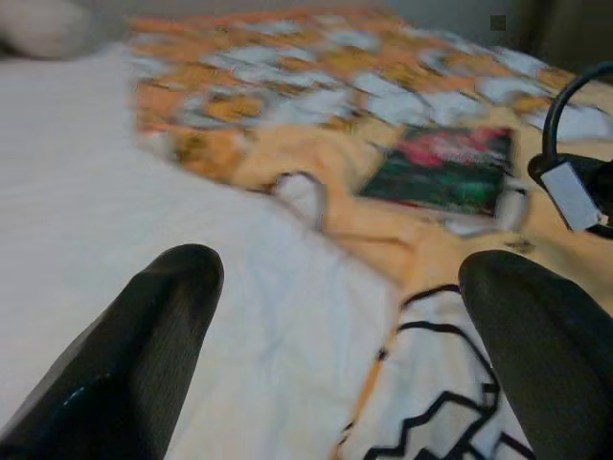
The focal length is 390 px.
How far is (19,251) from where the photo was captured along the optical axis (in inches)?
15.31

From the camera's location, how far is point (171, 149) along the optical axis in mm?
523

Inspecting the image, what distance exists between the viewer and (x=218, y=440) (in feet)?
0.833

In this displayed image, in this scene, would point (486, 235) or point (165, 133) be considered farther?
point (165, 133)

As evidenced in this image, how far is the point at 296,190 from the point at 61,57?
0.824 meters

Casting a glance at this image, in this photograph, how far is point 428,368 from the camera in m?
0.262

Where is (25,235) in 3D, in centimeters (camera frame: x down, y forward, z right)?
(0.3, 40.9, -30.0)

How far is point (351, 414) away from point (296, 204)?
21.8 centimetres

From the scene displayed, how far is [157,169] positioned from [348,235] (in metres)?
0.282

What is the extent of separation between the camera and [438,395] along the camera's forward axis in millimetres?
251

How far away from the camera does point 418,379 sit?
0.259m

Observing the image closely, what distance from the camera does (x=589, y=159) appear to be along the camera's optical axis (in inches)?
9.55

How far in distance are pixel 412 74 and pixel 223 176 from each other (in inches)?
18.69

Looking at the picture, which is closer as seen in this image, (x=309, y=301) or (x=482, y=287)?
(x=482, y=287)

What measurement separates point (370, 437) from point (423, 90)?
0.605m

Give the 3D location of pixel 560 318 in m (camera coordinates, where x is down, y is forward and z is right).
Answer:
(0.015, 0.067, 0.043)

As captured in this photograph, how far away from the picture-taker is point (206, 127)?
56.6 centimetres

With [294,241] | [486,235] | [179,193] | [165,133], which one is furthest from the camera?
[165,133]

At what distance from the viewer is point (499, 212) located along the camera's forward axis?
0.362 meters

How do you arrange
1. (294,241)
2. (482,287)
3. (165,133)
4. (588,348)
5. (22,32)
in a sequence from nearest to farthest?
(588,348) < (482,287) < (294,241) < (165,133) < (22,32)

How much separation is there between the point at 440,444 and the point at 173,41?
1019mm

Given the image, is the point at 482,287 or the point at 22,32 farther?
the point at 22,32

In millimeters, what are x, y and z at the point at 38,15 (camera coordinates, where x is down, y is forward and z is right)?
(-479, 857, -598)
